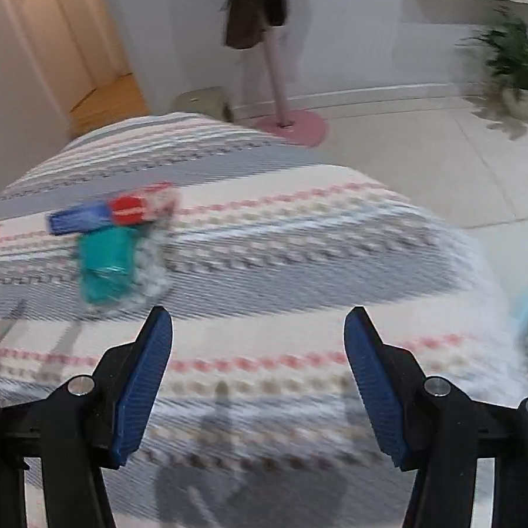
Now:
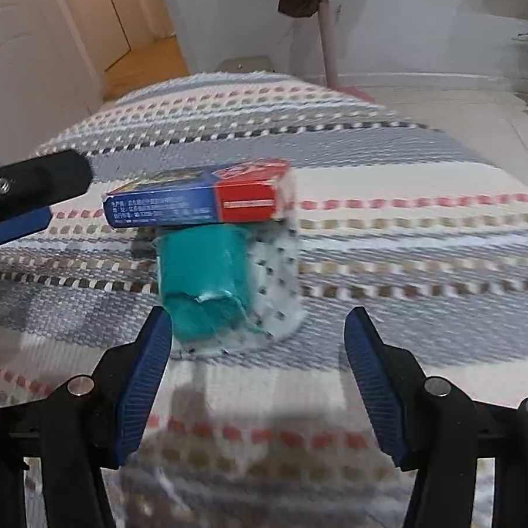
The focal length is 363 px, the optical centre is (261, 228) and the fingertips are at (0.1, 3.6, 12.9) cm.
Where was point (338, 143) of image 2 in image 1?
[215, 164]
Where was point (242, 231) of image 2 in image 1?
[128, 230]
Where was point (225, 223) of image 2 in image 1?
[118, 225]
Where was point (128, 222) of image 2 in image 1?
[62, 231]
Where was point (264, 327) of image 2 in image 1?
[144, 292]
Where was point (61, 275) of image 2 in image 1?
[25, 277]
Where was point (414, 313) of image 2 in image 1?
[248, 278]
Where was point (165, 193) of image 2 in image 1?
[81, 210]
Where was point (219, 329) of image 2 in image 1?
[116, 294]
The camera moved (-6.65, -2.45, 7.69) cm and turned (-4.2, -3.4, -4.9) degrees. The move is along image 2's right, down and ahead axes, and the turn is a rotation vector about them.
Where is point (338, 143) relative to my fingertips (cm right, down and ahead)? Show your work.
In image 1: (215, 164)
Lens distortion: small
Corrected for the turn = (215, 164) rotated by (4.2, 3.4, 4.9) degrees = (243, 134)
Shift in x = 243 − 338 = -95 px
Pixels from centre = 243 − 261 = -18 px
Depth = (focal length × move right − pixels from centre × move ahead) / shift = (363 × (-6.65) − (-18) × 7.69) / (-95) = (-2413.95 − (-138.42)) / (-95) = -2275.53 / (-95) = 24.0 cm
Right of the camera ≈ 5.3 cm
Down from the camera ≈ -5.8 cm
Offset = (right, down, depth) − fingertips = (5.3, -5.8, 24.0) − (0.1, 3.6, 12.9) = (5.2, -9.4, 11.1) cm
Between the fingers? no
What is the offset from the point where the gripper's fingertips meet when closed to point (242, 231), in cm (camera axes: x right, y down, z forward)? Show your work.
In image 1: (128, 230)
Lens distortion: too large to triangulate
Depth by eye ≈ 16.0 cm
Right of the camera = (x − centre x) × depth / focal length = (242 − 261) × 16.0 / 363 = -0.8 cm
Down from the camera = (y − centre y) × depth / focal length = (231 − 228) × 16.0 / 363 = 0.1 cm
Offset = (right, down, depth) − fingertips = (-0.8, 0.1, 16.0) − (0.1, 3.6, 12.9) = (-0.9, -3.5, 3.1) cm
Between the fingers? no
